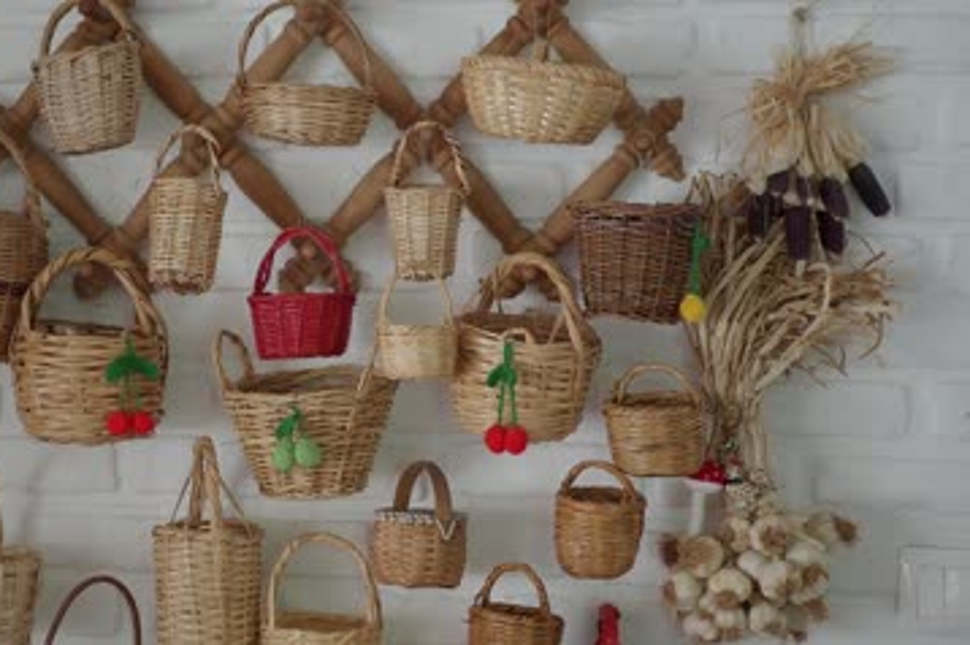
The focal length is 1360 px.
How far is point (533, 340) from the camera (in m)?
1.353
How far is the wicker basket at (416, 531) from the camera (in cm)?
139.7
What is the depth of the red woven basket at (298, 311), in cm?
136.8
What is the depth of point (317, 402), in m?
1.383
